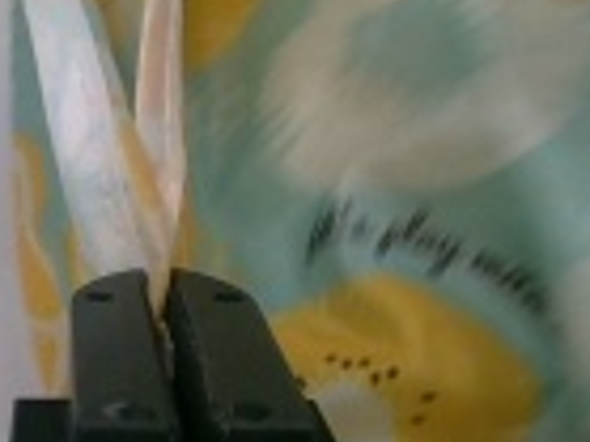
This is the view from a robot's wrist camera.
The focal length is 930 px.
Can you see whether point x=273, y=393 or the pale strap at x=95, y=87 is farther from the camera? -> the pale strap at x=95, y=87
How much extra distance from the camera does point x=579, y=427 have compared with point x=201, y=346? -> ~3.3 cm
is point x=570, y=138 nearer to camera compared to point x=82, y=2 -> no
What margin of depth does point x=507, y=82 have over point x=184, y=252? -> ~2.6 cm
